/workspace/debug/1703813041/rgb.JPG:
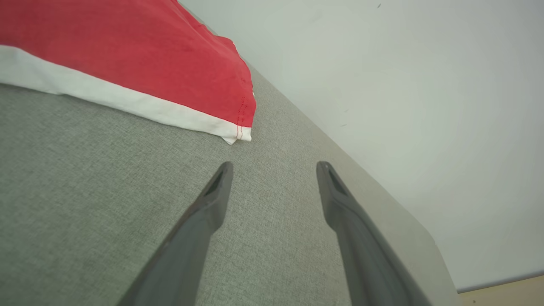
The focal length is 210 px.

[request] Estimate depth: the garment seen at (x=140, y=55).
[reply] The depth at the garment seen at (x=140, y=55) is 6.6 inches.
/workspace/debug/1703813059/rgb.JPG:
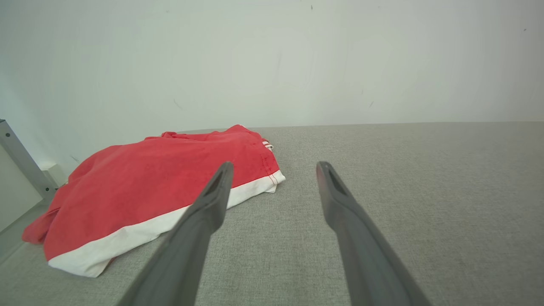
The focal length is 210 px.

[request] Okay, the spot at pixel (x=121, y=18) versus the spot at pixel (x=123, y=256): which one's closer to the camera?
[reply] Of the two, the spot at pixel (x=121, y=18) and the spot at pixel (x=123, y=256), the one nearest the camera is the spot at pixel (x=123, y=256).
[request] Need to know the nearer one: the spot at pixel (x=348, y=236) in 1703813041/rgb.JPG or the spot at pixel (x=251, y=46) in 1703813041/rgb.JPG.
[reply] Depth-wise, of the spot at pixel (x=348, y=236) in 1703813041/rgb.JPG and the spot at pixel (x=251, y=46) in 1703813041/rgb.JPG, the nearer is the spot at pixel (x=348, y=236) in 1703813041/rgb.JPG.
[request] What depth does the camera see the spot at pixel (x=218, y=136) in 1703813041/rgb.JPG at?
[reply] The z-distance from the camera to the spot at pixel (x=218, y=136) in 1703813041/rgb.JPG is 8.9 inches.
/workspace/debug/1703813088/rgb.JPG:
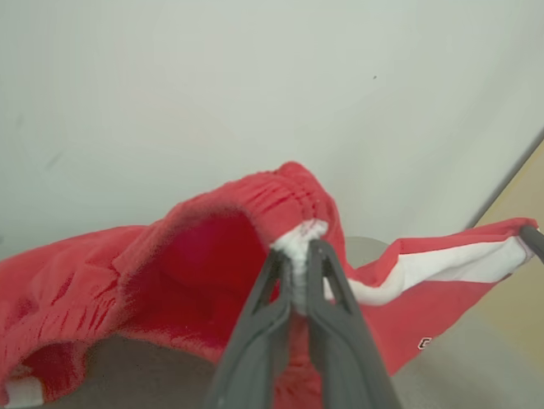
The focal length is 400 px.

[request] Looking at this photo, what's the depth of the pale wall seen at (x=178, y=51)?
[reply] In this image, the depth of the pale wall seen at (x=178, y=51) is roughly 16.8 inches.
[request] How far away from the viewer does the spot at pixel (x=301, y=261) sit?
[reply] The distance from the camera to the spot at pixel (x=301, y=261) comes out to 3.7 inches.
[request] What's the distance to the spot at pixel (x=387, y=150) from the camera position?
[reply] By my estimate, the spot at pixel (x=387, y=150) is 28.4 inches from the camera.
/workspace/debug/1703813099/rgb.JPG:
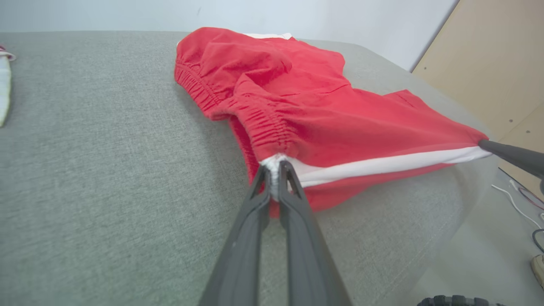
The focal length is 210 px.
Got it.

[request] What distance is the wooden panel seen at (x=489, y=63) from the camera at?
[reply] The distance between the lens and the wooden panel seen at (x=489, y=63) is 38.2 inches.
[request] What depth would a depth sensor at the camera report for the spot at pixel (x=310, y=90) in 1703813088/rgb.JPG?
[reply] Relative to the camera, the spot at pixel (x=310, y=90) in 1703813088/rgb.JPG sits at a depth of 21.9 inches.
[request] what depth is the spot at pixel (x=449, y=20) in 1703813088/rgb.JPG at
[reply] The distance from the camera to the spot at pixel (x=449, y=20) in 1703813088/rgb.JPG is 24.5 inches.
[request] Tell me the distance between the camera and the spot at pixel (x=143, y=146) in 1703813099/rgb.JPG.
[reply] The spot at pixel (x=143, y=146) in 1703813099/rgb.JPG has a depth from the camera of 6.3 inches.
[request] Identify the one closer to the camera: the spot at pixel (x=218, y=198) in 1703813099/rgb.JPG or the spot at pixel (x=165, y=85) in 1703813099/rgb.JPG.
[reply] Comparing the spot at pixel (x=218, y=198) in 1703813099/rgb.JPG with the spot at pixel (x=165, y=85) in 1703813099/rgb.JPG, the nearer to the camera is the spot at pixel (x=218, y=198) in 1703813099/rgb.JPG.
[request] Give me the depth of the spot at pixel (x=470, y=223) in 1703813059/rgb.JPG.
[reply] From the lens, the spot at pixel (x=470, y=223) in 1703813059/rgb.JPG is about 8.5 inches away.
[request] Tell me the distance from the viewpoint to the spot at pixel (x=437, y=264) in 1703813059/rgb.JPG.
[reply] The picture puts the spot at pixel (x=437, y=264) in 1703813059/rgb.JPG at a depth of 7.4 inches.
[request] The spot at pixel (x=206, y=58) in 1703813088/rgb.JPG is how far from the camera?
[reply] The spot at pixel (x=206, y=58) in 1703813088/rgb.JPG has a depth from the camera of 17.6 inches.
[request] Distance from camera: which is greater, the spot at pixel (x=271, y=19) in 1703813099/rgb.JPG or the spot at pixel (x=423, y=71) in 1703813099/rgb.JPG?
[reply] Between the spot at pixel (x=271, y=19) in 1703813099/rgb.JPG and the spot at pixel (x=423, y=71) in 1703813099/rgb.JPG, the one lying at greater depth is the spot at pixel (x=423, y=71) in 1703813099/rgb.JPG.
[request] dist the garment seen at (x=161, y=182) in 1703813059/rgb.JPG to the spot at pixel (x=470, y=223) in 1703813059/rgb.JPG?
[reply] The distance from the garment seen at (x=161, y=182) in 1703813059/rgb.JPG to the spot at pixel (x=470, y=223) in 1703813059/rgb.JPG is 14.0 inches.
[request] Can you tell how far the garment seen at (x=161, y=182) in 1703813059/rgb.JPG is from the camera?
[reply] Looking through the camera, the garment seen at (x=161, y=182) in 1703813059/rgb.JPG is about 9.6 inches away.
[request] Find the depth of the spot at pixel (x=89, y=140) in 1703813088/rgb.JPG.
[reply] The camera is separated from the spot at pixel (x=89, y=140) in 1703813088/rgb.JPG by 16.5 inches.
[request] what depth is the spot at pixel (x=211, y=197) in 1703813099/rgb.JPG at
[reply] From where the picture was taken, the spot at pixel (x=211, y=197) in 1703813099/rgb.JPG is about 6.0 inches away.
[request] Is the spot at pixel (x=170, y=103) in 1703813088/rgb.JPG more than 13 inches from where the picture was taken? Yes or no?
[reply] yes
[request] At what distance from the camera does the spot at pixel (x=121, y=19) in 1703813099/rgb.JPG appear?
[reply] Seen from the camera, the spot at pixel (x=121, y=19) in 1703813099/rgb.JPG lies at a depth of 17.1 inches.
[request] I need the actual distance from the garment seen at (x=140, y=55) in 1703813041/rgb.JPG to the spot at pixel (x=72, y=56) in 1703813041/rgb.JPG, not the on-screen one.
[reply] Taking depth into account, the garment seen at (x=140, y=55) in 1703813041/rgb.JPG and the spot at pixel (x=72, y=56) in 1703813041/rgb.JPG are 1.8 inches apart.
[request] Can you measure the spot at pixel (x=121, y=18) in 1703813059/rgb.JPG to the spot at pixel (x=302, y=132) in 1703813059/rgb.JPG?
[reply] The vector from the spot at pixel (x=121, y=18) in 1703813059/rgb.JPG to the spot at pixel (x=302, y=132) in 1703813059/rgb.JPG has a length of 22.5 inches.
